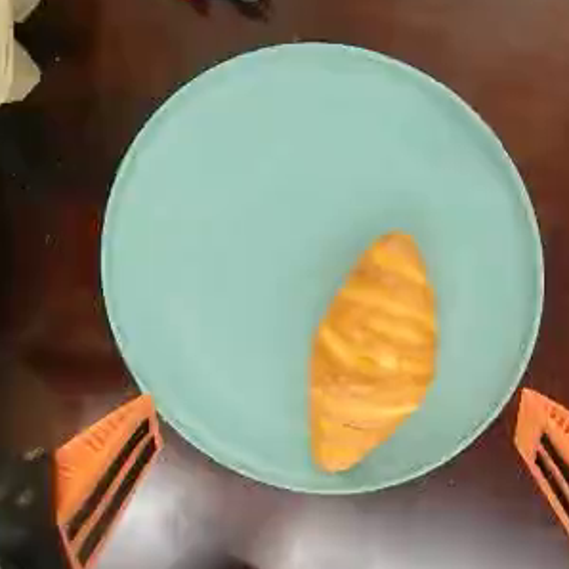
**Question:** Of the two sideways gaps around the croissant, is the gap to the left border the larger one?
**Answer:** yes

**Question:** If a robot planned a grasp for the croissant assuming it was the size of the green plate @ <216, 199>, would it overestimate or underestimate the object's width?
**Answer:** overestimate

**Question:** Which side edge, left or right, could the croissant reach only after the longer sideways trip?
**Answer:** left

